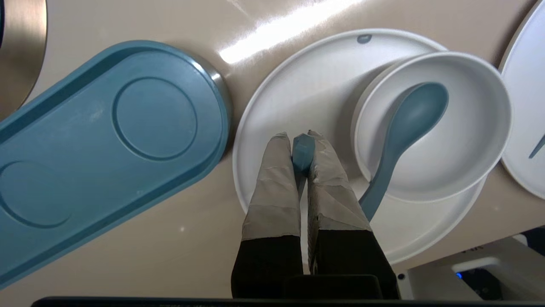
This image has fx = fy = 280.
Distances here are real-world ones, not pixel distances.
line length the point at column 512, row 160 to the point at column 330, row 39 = 0.215 meters
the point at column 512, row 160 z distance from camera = 0.267 meters
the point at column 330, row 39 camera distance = 0.227 meters
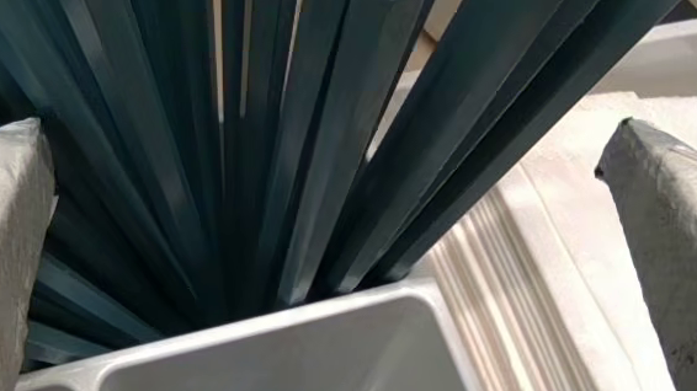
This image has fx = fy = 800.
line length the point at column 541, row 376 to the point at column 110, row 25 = 0.128 meters
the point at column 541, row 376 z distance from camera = 0.180 meters
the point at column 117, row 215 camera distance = 0.125 meters
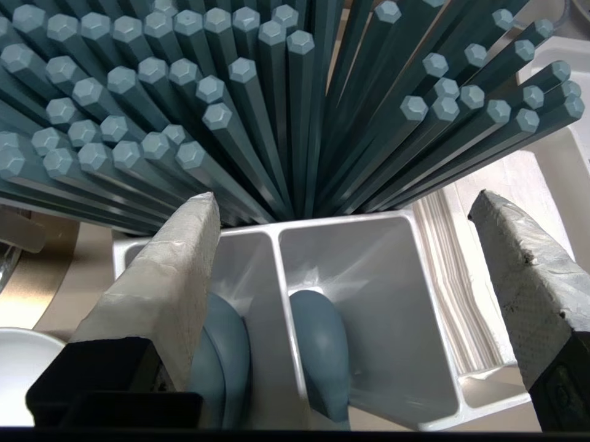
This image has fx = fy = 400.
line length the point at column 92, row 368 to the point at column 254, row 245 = 0.124 meters
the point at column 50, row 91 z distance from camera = 0.101 meters
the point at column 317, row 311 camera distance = 0.251 meters
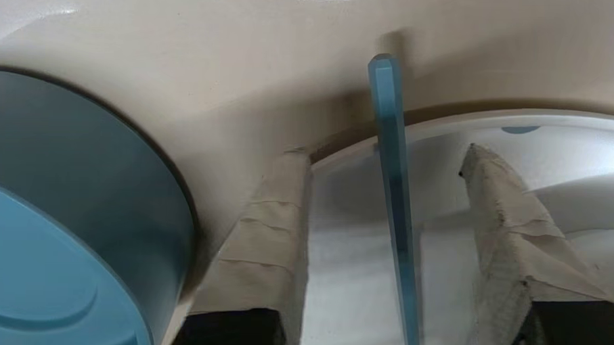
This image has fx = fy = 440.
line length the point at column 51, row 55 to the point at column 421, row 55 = 0.117 meters
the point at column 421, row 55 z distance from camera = 0.133 meters
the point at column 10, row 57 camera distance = 0.152 meters
